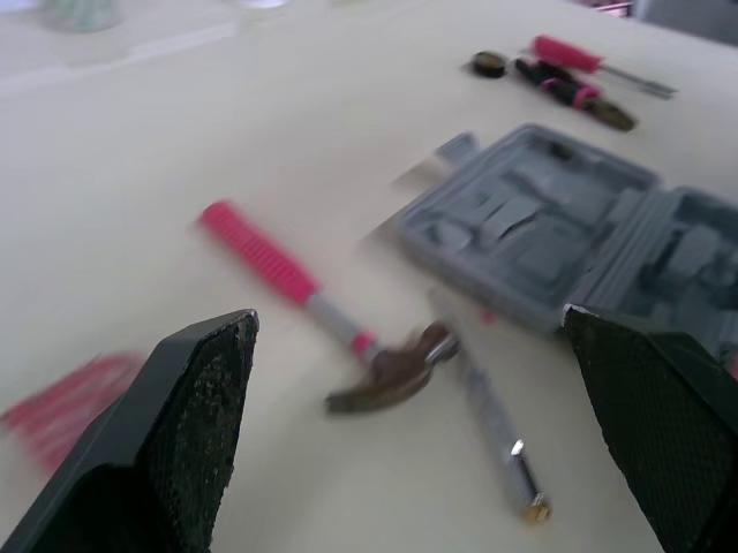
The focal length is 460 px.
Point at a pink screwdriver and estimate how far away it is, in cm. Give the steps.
Location: (549, 48)
Opposite edges: (532, 42), (670, 97)
Apparent size = √((670 − 532)² + (97 − 42)²) = 149 px
Real size ≈ 17.2 cm
Depth = focal length × real size ÷ apparent size = 460 × 17.2 ÷ 149 = 53.1 cm
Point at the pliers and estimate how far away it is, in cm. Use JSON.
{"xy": [572, 92], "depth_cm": 46.7}
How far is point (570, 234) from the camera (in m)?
0.303
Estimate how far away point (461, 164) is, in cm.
34.4
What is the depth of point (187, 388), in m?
0.065
